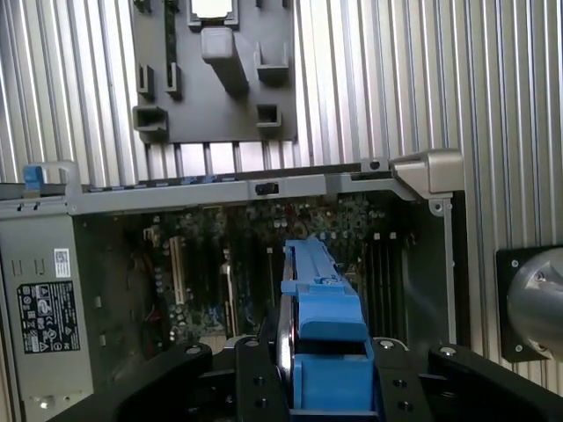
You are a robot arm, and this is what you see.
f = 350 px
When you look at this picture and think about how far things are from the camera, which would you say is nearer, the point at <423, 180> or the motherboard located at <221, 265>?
The point at <423, 180> is nearer the lens.
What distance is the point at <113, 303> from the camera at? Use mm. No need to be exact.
Approximately 367 mm.
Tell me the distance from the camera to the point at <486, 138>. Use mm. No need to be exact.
Its depth is about 471 mm.
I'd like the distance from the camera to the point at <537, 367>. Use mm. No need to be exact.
Roughly 499 mm.
